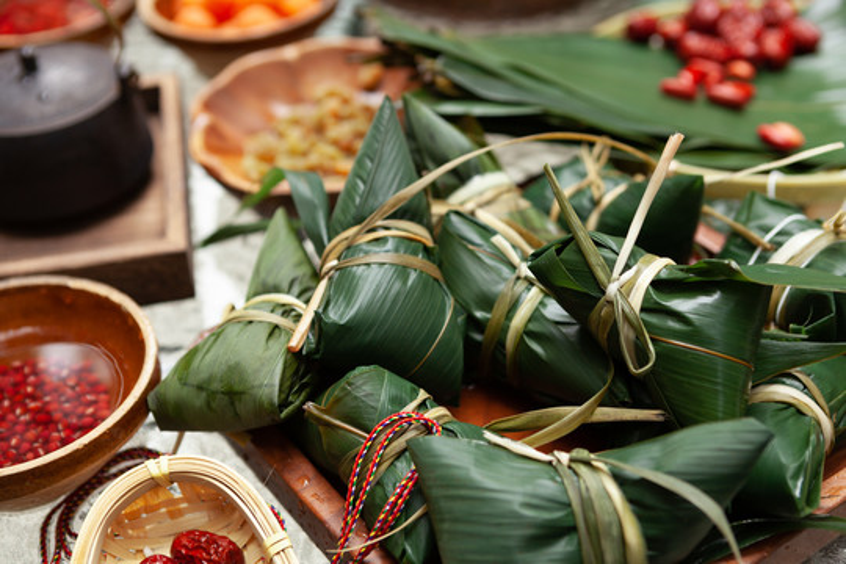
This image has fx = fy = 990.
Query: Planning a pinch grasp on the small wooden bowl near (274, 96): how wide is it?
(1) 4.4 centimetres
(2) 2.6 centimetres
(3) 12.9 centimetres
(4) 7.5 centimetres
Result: 3
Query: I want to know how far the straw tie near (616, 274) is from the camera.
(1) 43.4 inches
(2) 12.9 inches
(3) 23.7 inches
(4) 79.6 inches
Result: 2
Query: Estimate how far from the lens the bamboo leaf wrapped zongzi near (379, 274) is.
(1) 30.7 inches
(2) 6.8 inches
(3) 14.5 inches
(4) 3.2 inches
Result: 3
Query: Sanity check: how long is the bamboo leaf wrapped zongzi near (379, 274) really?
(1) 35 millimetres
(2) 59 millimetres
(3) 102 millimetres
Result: 3
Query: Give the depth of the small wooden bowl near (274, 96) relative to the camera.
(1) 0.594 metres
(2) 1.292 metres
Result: 1
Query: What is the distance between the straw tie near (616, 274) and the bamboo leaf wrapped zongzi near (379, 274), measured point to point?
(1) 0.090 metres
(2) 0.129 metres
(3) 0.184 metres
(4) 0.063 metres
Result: 1
